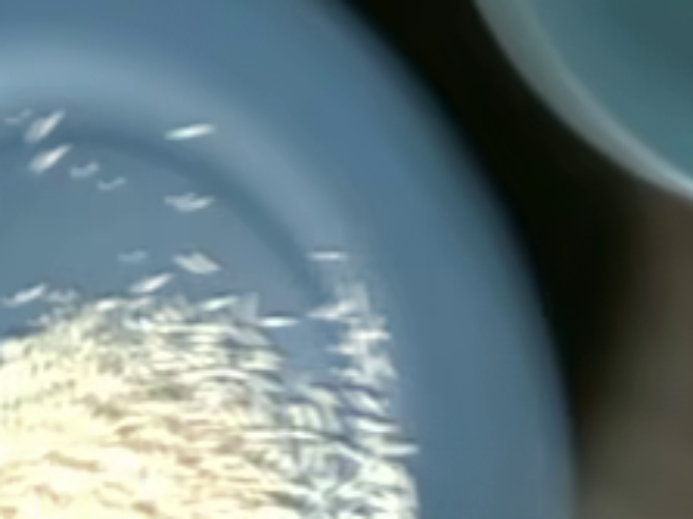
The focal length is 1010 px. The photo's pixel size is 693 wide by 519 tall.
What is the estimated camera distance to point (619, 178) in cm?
19.1

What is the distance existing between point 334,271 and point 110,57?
59mm

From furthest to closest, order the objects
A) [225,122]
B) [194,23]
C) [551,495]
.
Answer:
[225,122] → [194,23] → [551,495]

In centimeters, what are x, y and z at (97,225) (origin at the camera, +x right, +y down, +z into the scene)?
(-5.1, -0.7, 20.9)

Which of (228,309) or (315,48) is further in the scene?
(228,309)

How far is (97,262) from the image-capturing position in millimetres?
210

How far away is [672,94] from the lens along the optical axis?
0.592 ft

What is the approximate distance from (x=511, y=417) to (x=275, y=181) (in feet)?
0.223

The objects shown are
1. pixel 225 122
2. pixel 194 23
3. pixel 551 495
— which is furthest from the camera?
pixel 225 122

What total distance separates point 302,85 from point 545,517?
8.1 cm

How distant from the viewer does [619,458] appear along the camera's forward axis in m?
0.198

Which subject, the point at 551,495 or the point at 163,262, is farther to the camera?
the point at 163,262

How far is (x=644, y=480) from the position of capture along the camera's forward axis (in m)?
0.198

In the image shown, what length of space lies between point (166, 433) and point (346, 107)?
8.4 centimetres

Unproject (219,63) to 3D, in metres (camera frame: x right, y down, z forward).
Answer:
(-0.023, -0.035, 0.187)

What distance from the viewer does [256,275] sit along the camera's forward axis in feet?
0.667

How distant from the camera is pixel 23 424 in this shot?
0.708 ft

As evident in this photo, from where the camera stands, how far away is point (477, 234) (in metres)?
0.153

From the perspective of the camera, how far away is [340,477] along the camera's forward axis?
0.204m

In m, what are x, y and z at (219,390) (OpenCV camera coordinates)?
(-0.026, 0.027, 0.207)

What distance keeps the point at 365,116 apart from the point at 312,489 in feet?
0.269

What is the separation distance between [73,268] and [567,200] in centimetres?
10.1
